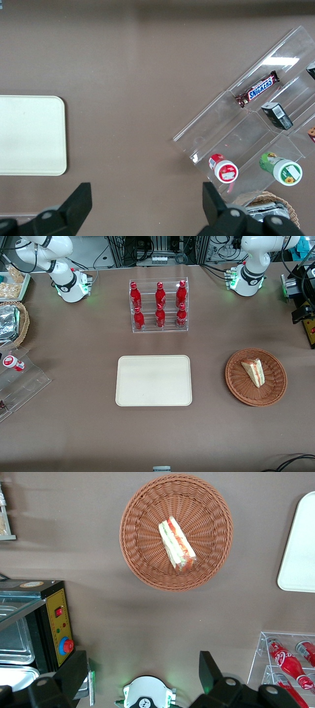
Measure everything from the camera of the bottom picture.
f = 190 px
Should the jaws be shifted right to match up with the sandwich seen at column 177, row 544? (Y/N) Y
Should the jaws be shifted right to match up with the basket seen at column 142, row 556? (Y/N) N
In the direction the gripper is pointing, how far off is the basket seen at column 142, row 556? around 16.4 inches
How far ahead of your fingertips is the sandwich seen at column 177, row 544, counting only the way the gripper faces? around 12.3 inches
